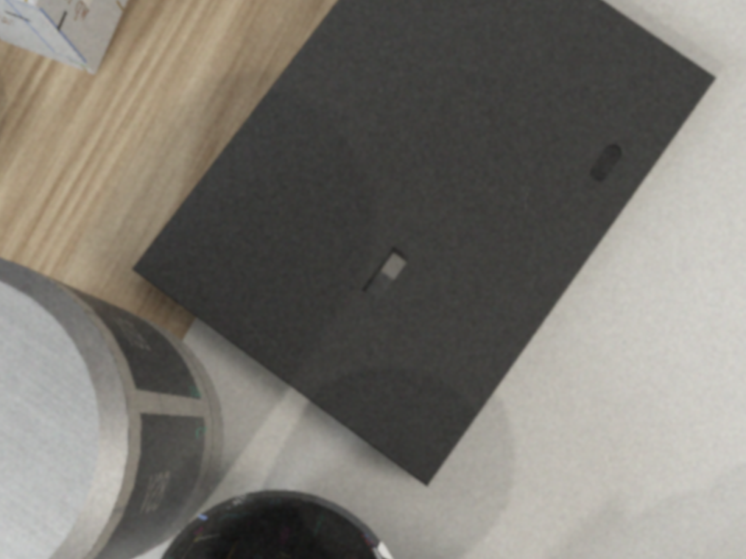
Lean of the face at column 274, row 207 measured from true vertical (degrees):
90
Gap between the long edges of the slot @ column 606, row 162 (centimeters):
0.5
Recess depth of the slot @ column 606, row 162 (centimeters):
0.3
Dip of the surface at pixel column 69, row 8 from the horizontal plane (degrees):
90
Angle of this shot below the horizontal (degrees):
83
